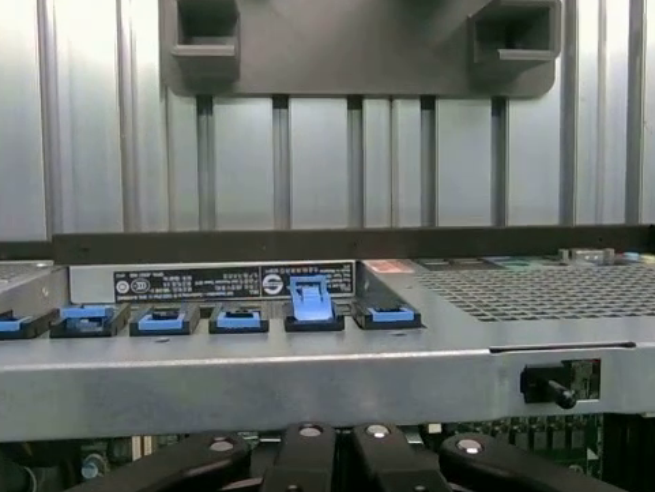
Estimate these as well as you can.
[request] farther from camera: point (x=507, y=168) or point (x=279, y=383)?
[reply] Point (x=507, y=168).
[request] Depth reading at point (x=264, y=222)?
[reply] 28.4 centimetres.
[request] What's the z-distance of point (x=123, y=27) from the camera?
[reply] 26.6 centimetres.
[request] Please give distance of point (x=279, y=383) from point (x=537, y=436).
[reply] 22.0 centimetres.
[request] Estimate how far from the lens point (x=100, y=27) is.
[reply] 26.5 centimetres.
[request] In this picture, how far from the camera is point (x=537, y=436)?
[reply] 29.0 centimetres.
[request] Taking depth into account, what's the distance between point (x=100, y=27) and point (x=123, y=27)?
[reply] 1.2 centimetres.
